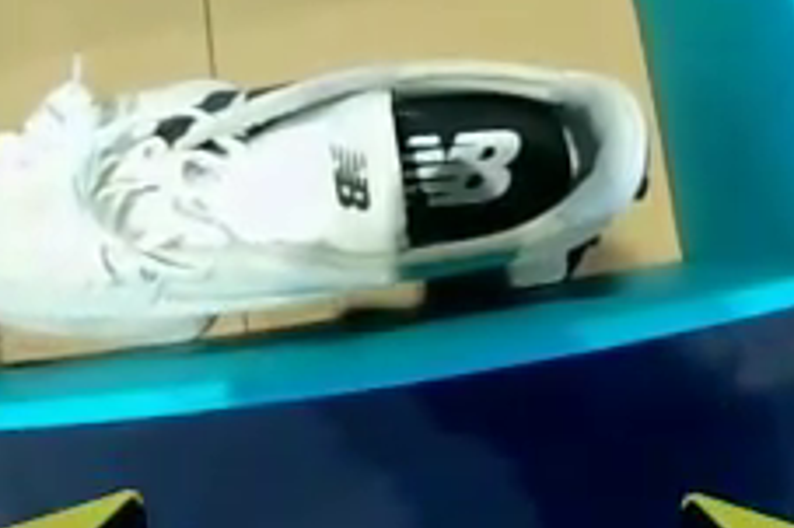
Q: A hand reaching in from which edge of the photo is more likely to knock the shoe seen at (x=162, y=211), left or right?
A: left
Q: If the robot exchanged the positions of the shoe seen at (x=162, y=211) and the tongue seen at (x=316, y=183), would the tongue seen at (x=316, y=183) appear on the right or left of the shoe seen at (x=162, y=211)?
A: left
